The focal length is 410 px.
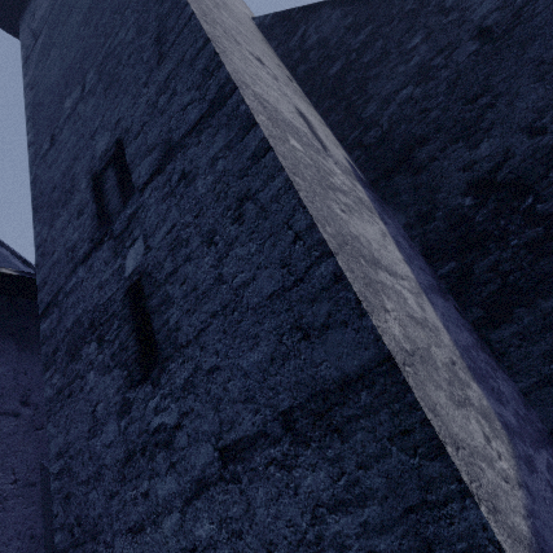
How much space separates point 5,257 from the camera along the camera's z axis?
6.23 metres

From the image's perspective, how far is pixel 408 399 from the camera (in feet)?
5.95

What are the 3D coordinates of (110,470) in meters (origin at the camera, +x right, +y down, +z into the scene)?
(-1.28, 1.50, 3.08)

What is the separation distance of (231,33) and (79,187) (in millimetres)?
2373

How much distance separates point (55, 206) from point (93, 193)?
0.99m

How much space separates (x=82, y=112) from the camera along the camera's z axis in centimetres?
501

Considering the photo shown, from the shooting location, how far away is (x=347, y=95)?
18.5ft

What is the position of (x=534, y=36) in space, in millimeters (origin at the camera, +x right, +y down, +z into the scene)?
(2505, -2329, 4252)

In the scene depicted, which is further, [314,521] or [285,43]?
[285,43]

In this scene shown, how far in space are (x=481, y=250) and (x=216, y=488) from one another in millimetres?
3265

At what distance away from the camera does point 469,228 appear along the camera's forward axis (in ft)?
13.9

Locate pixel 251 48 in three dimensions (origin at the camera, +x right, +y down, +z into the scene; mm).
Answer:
(-303, -2697, 5009)

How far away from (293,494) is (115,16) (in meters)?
5.46

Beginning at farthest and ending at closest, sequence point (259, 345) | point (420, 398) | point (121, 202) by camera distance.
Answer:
point (121, 202), point (259, 345), point (420, 398)

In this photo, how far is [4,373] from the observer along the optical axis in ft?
15.3

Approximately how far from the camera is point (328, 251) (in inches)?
88.7

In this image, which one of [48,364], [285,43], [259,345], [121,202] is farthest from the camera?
[285,43]

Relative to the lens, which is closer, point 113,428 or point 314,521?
point 314,521

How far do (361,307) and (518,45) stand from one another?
3.89m

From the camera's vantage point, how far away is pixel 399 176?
16.0ft

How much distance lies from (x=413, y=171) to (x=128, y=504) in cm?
426

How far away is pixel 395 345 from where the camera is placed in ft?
6.66

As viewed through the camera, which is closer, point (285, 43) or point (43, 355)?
point (43, 355)
